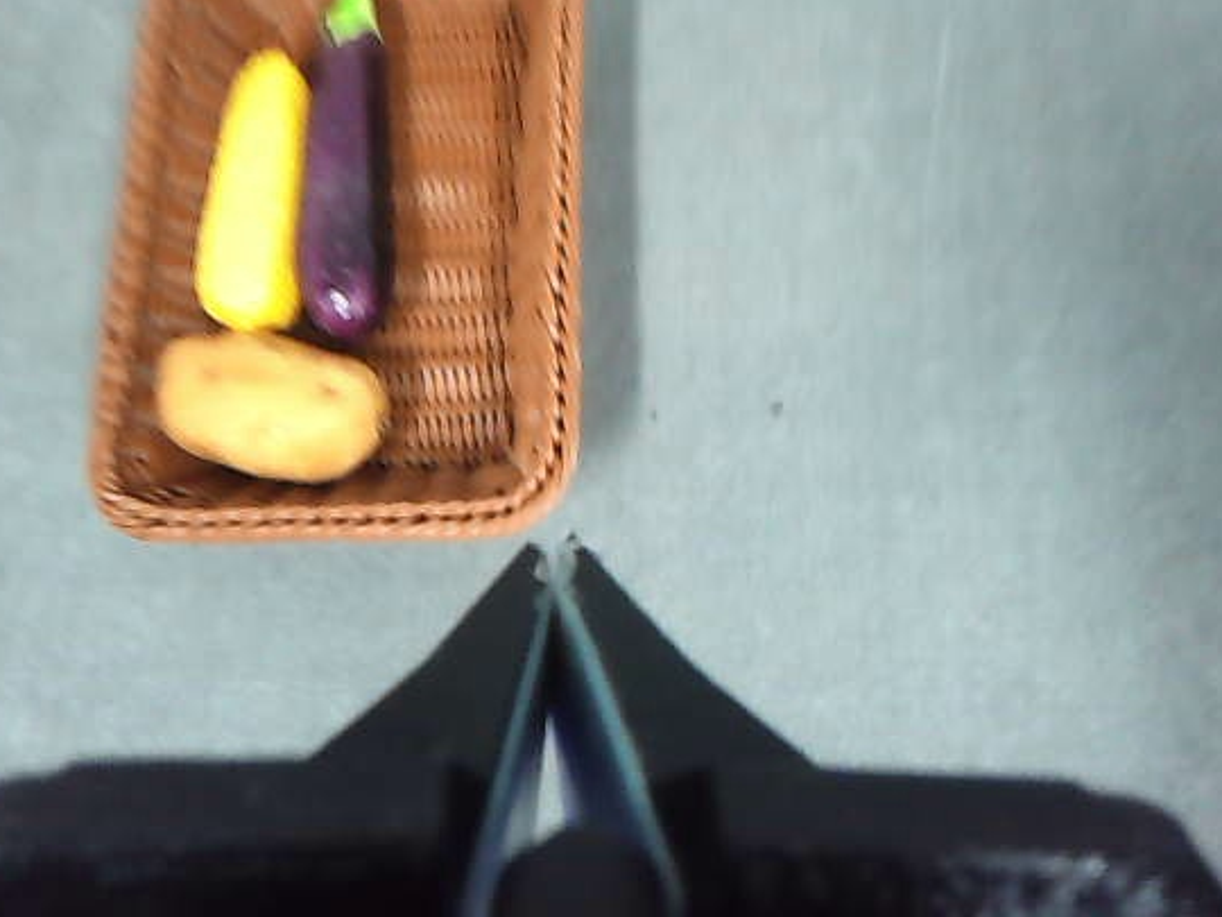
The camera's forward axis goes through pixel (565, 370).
Camera-frame coordinates of the corn cob (x right, y down, z forward), in m? -> (-0.131, -0.077, 0.429)
Assuming the axes x right, y down, z forward, what is the location of the potato in m relative to the camera? -> (-0.112, 0.014, 0.388)
